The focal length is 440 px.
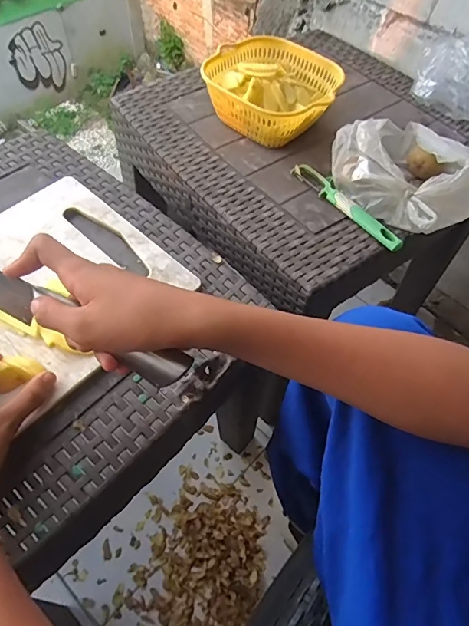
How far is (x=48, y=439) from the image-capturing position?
0.378m

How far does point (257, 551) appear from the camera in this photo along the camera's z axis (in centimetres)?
73.6

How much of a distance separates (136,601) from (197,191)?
634 mm

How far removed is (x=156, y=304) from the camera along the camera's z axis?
0.292 m

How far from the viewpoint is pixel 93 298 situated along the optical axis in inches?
11.70

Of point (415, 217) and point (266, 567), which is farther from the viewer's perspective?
point (266, 567)

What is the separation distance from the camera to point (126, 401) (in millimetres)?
400

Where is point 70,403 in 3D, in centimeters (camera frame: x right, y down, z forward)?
(-14.7, 8.2, 39.5)

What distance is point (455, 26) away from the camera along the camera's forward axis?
0.692 m

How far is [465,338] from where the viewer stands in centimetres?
99.8

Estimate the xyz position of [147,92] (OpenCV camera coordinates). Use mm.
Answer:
(-133, -337, 672)

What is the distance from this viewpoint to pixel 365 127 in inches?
20.12

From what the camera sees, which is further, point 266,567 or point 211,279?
point 266,567

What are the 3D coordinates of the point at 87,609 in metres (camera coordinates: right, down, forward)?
(-0.228, 0.461, 0.682)

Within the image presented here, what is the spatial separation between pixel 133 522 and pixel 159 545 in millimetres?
59

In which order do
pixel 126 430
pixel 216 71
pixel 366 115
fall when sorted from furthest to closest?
pixel 366 115 → pixel 216 71 → pixel 126 430

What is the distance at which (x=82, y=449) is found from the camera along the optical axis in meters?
0.376

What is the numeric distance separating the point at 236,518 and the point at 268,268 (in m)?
0.474

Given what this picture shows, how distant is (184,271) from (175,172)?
0.183 m

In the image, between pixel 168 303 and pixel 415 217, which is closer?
pixel 168 303

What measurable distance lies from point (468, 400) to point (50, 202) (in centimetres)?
47.5

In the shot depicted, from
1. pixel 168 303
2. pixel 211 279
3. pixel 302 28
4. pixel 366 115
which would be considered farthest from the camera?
pixel 302 28

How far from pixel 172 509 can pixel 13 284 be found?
0.562m
